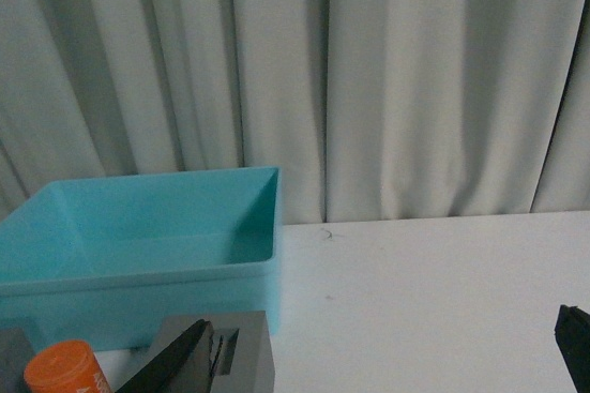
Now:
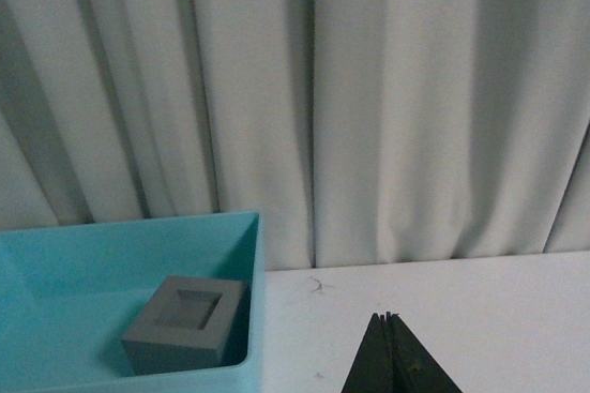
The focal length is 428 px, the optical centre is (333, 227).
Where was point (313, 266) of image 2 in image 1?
[324, 221]
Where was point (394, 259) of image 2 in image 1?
[396, 216]
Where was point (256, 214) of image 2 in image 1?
[276, 169]
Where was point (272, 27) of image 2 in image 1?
[295, 4]
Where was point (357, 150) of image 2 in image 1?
[364, 112]
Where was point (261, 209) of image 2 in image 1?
[281, 166]
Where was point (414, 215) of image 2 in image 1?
[414, 175]
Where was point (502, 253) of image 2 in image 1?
[493, 212]
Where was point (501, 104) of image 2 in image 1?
[487, 73]
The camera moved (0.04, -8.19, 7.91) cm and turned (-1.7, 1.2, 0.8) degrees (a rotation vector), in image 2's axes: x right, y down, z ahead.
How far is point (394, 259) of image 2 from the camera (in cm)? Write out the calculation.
Same point in image 1: (396, 216)
Lens distortion: small
With the camera's turn undone = (396, 216) rotated by (1.7, -1.2, -0.8) degrees = (387, 203)
Parallax in y = 203 − 259 = -56 px
Pixels from centre = 203 − 227 = -24 px
Depth = (focal length × move down − pixels from centre × move ahead) / parallax = (428 × (-8.19) − (-24) × 7.91) / (-56) = (-3505.32 − (-189.84)) / (-56) = -3315.48 / (-56) = 59.2 cm
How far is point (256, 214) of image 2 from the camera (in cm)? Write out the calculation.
Same point in image 1: (276, 169)
Lens distortion: small
With the camera's turn undone = (276, 169) rotated by (1.7, -1.2, -0.8) degrees = (266, 157)
Parallax in y = 157 − 214 = -57 px
Pixels from centre = 157 − 227 = -70 px
Depth = (focal length × move down − pixels from centre × move ahead) / parallax = (428 × (-8.19) − (-70) × 7.91) / (-57) = (-3505.32 − (-553.7)) / (-57) = -2951.62 / (-57) = 51.8 cm
